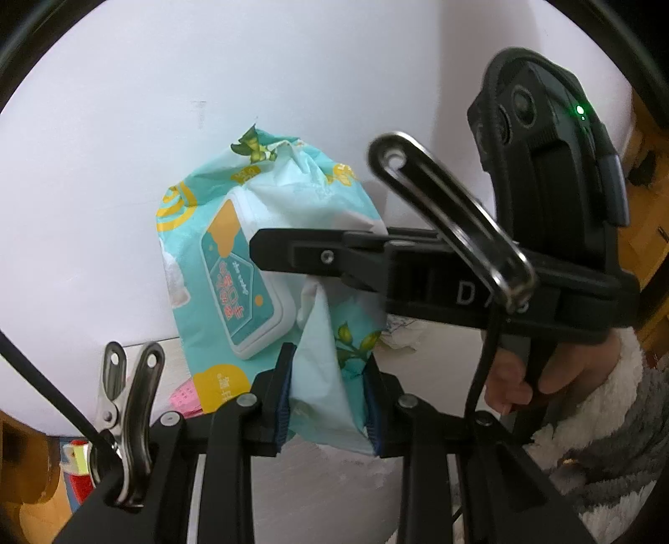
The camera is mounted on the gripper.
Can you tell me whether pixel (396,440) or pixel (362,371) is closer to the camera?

pixel (396,440)

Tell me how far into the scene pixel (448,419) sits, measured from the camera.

7.5 cm

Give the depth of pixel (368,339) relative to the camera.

10.9 cm

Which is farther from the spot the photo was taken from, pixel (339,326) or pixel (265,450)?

pixel (339,326)

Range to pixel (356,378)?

10.7 cm

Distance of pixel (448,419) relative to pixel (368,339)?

4.9 cm

